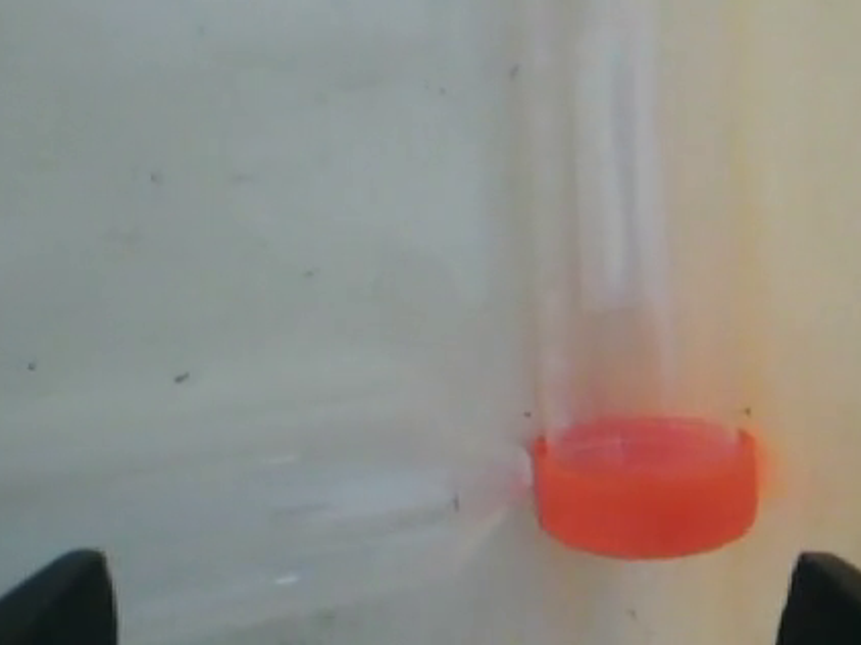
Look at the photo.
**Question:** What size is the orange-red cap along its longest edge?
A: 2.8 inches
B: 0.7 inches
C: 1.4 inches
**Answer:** C

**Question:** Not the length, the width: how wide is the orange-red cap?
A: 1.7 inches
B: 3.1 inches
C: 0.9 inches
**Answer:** C

